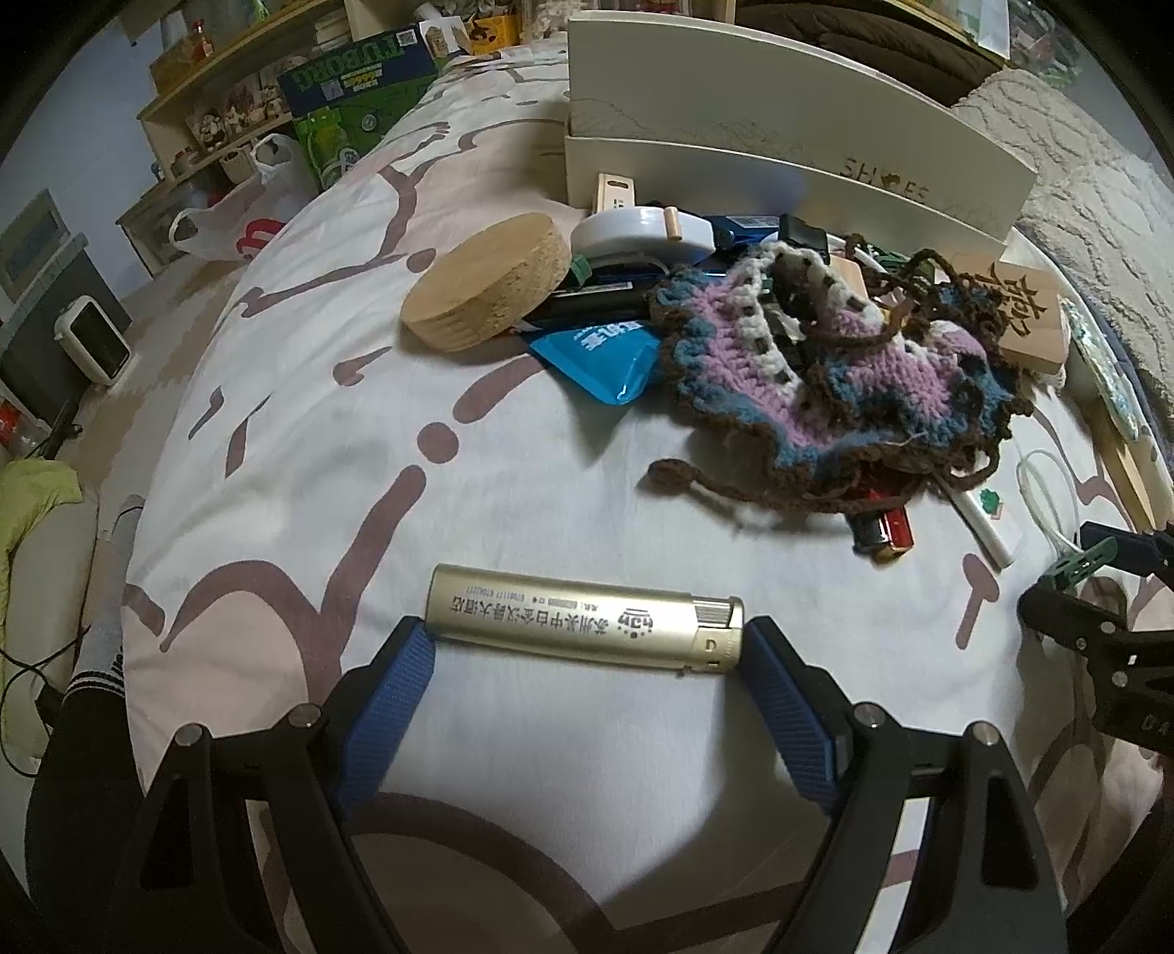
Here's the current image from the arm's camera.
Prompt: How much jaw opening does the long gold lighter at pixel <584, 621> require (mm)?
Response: Approx. 19 millimeters.

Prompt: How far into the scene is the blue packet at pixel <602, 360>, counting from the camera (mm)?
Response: Approx. 136 millimeters.

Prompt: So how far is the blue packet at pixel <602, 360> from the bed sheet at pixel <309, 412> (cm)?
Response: Approx. 10.6 centimeters.

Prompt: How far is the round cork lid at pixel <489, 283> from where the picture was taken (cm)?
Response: Approx. 12.8 centimeters.

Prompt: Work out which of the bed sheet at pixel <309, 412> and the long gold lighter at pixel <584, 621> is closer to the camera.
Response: The long gold lighter.

